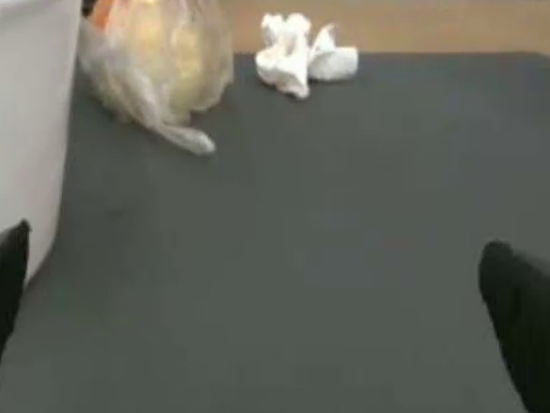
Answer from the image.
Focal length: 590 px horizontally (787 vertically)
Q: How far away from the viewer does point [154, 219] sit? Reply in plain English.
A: Estimated at 27.8 cm.
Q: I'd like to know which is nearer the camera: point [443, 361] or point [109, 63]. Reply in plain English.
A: Point [443, 361] is closer to the camera.
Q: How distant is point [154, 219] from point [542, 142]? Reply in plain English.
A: About 28.2 cm apart.
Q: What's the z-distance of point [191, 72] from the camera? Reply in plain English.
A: 35.9 cm or so.
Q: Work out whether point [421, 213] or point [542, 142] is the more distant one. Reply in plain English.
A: Point [542, 142] is the more distant one.
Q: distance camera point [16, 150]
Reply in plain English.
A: Somewhere near 18.7 cm.
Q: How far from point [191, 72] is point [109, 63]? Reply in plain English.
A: Looks like 4.9 cm.
